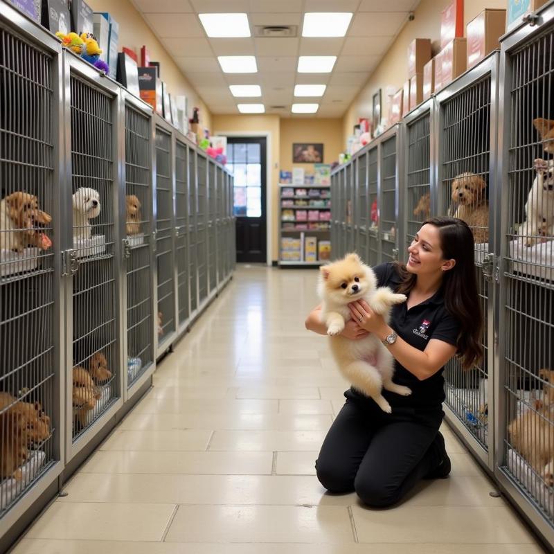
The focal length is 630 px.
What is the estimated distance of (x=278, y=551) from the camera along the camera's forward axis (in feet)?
6.93

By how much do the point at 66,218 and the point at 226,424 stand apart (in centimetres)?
152

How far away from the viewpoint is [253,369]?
4703 mm

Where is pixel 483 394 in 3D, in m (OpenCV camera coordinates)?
(0.98, 0.56, 2.97)

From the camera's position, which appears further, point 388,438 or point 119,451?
point 119,451

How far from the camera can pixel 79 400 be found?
285cm

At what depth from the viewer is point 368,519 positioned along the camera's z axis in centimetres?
236

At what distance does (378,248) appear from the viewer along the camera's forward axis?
5527 millimetres

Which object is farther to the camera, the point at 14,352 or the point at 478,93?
the point at 478,93

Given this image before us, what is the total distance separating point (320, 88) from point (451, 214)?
805 cm

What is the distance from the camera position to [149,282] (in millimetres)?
4270

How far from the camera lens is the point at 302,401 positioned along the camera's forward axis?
3881mm

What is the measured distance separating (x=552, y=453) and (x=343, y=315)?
2.89 feet

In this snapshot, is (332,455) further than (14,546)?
Yes

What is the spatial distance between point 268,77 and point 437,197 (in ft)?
23.5

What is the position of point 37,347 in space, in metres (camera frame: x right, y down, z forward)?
(-0.90, 0.26, 2.36)

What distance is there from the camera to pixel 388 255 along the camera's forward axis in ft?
16.7

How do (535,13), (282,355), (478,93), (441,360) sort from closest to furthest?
(535,13)
(441,360)
(478,93)
(282,355)

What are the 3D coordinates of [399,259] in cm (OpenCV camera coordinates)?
(86, -12, 440)

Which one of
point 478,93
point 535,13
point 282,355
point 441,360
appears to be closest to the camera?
point 535,13

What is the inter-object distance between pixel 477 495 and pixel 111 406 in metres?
1.82

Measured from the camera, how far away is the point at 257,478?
2.74 meters

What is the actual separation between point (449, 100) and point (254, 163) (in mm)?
10669
